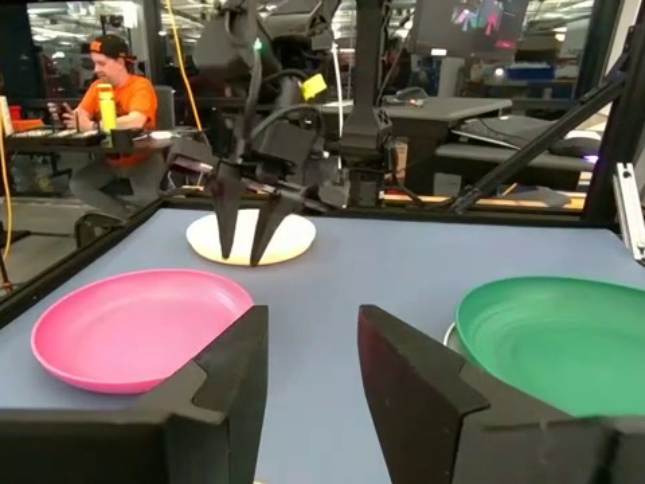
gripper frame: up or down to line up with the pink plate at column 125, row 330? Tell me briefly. Go down.
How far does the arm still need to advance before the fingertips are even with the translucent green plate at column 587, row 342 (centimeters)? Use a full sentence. In the pointing direction, the distance still to close between the jaws and the translucent green plate at column 587, row 342 is 23.4 cm.
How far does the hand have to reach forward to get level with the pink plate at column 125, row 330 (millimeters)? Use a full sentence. Along the gripper's pointing direction, the pink plate at column 125, row 330 lies ahead of the fingertips by 268 mm.
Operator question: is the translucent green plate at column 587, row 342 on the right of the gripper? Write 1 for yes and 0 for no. 1
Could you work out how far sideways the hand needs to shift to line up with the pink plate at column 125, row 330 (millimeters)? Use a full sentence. Seen from the wrist camera, the pink plate at column 125, row 330 is offset from the fingertips by 151 mm to the left.
